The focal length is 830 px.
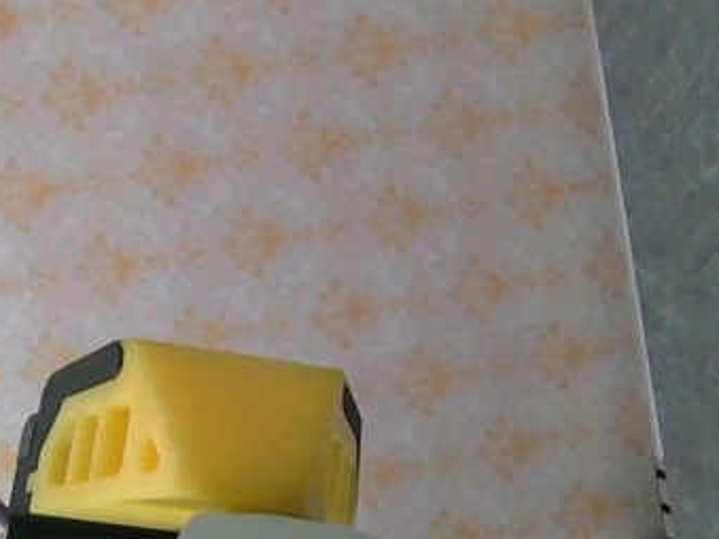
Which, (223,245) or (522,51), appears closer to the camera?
(223,245)

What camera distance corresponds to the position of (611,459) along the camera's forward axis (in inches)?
29.54

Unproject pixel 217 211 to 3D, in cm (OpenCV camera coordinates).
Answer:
(-12.0, -4.8, 69.3)

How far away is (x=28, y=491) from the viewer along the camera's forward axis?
0.148 metres

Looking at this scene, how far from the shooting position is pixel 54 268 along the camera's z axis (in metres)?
0.667

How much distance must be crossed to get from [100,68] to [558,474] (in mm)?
525

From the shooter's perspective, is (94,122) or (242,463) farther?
(94,122)

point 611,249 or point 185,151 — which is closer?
point 185,151

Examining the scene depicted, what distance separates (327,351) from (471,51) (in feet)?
0.935

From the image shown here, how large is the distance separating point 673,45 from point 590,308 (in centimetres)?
25.7

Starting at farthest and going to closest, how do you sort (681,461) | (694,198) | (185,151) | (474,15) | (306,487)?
1. (474,15)
2. (185,151)
3. (681,461)
4. (694,198)
5. (306,487)

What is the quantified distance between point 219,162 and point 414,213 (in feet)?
0.563

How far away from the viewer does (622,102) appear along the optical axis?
25.14 inches

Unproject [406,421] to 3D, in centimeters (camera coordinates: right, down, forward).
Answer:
(3.9, 13.2, 71.8)

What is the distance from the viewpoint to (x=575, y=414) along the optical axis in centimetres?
74.5

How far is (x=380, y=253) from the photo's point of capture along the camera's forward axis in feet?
2.355

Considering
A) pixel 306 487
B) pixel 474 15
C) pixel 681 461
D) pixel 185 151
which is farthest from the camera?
pixel 474 15

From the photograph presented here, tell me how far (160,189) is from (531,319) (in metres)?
0.339

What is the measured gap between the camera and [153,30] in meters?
0.688

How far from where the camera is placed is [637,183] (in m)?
0.636

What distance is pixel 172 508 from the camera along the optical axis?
0.100 m

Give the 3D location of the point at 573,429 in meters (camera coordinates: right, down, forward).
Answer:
(0.188, 0.143, 0.745)

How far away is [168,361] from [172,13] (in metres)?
0.635
